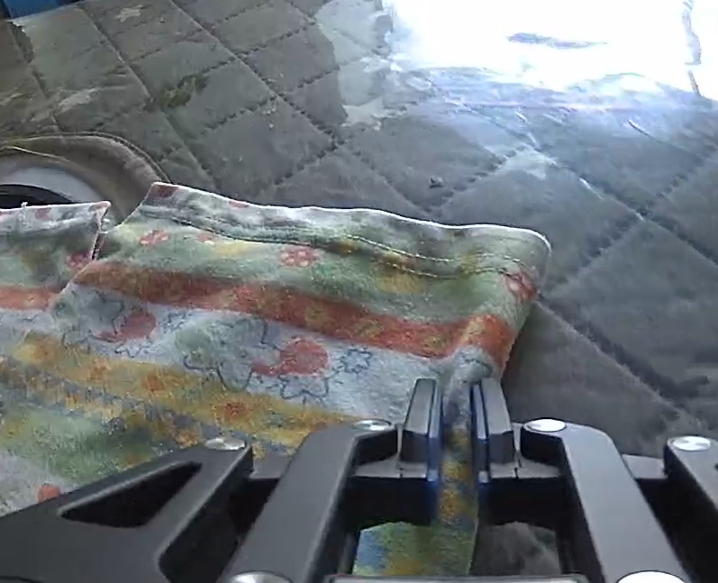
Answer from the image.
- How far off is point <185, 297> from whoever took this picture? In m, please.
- 0.220 meters
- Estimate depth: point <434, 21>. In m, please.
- 0.331 meters
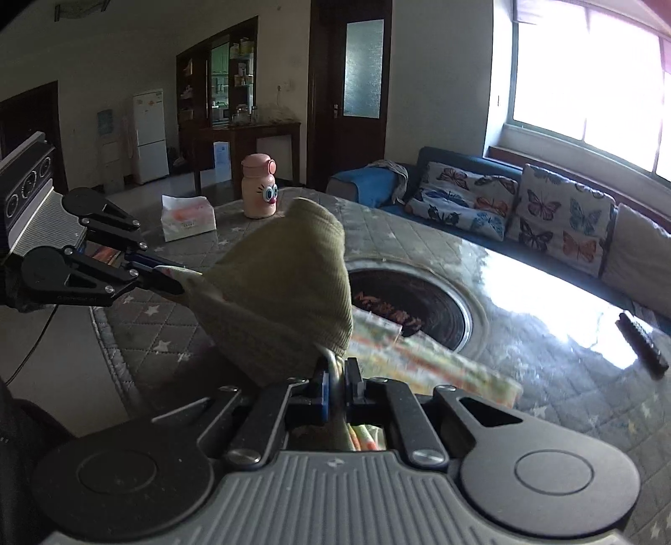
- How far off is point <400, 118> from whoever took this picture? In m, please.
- 2.026 meters
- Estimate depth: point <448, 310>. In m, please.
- 0.449 meters
